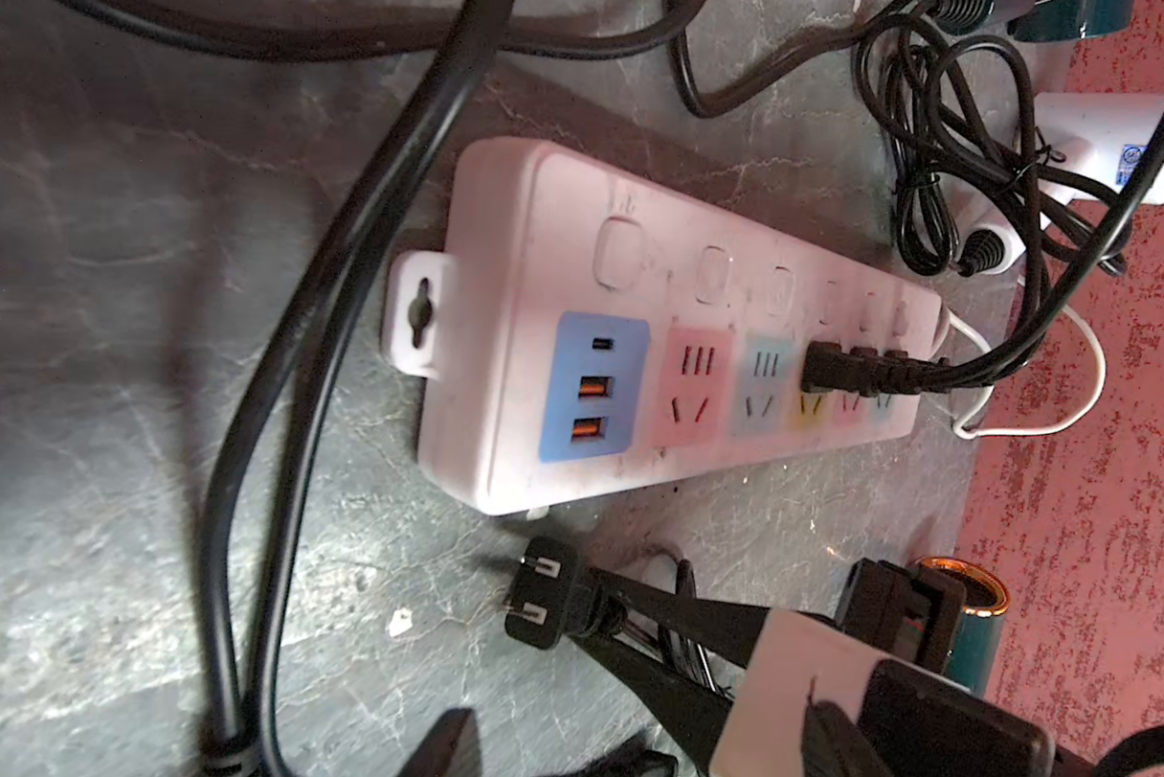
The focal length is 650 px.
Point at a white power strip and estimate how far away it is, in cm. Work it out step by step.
Pixel: (606, 322)
Endpoints: (595, 494), (707, 205)
Size in pixels = sqrt((707 - 595)^2 + (494 - 205)^2) = 310 px
Physical size: about 7.9 cm
Depth = focal length * physical size / size in pixels = 650 * 7.9 / 310 = 16.6 cm
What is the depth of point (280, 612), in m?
0.139
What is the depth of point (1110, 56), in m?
0.637
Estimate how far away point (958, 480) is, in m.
0.620
